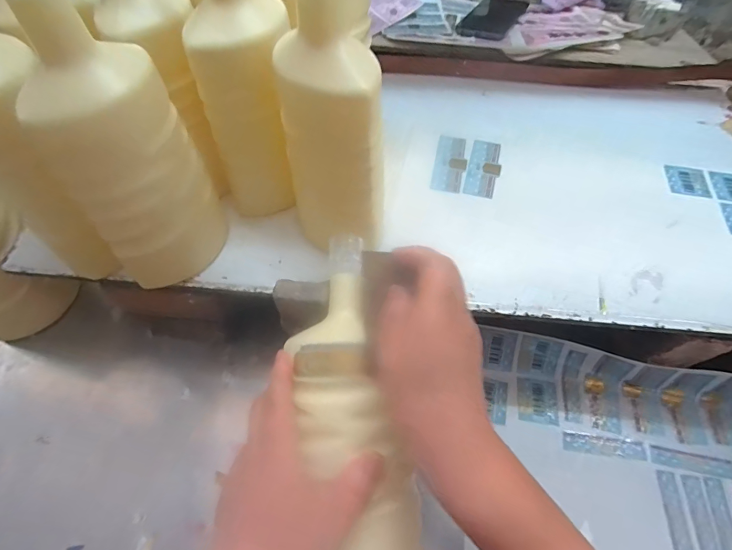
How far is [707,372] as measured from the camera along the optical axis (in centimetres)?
40.0

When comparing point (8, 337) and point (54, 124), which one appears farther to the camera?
point (8, 337)

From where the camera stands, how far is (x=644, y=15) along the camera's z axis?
1.964 feet

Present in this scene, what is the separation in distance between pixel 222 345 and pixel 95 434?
5.76 inches

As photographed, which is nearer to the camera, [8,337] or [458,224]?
[458,224]

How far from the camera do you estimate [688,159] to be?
46.2cm

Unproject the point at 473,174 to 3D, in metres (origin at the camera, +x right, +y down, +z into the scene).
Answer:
(0.124, -0.115, 0.458)

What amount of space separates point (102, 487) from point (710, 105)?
2.767 feet

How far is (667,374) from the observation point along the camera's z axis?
0.417 meters

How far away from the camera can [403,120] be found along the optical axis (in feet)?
1.646

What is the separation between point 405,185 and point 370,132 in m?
0.167

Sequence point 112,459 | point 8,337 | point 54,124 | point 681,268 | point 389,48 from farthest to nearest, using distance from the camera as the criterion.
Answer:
point 389,48 → point 8,337 → point 112,459 → point 681,268 → point 54,124

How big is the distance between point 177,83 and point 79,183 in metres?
0.116

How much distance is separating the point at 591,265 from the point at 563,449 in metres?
0.191

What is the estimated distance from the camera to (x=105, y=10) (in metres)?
0.310

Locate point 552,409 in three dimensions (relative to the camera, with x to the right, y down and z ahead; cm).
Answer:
(20.3, 14.5, 43.4)

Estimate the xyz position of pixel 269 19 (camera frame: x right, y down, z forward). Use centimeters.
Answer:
(-7.3, -19.5, 31.1)

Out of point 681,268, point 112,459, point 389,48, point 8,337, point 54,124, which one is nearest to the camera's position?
point 54,124

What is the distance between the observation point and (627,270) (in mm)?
379

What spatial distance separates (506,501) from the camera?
227 millimetres

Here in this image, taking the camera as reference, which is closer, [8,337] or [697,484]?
[697,484]

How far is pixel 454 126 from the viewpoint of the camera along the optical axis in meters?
0.506

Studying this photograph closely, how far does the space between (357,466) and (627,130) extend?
19.92 inches
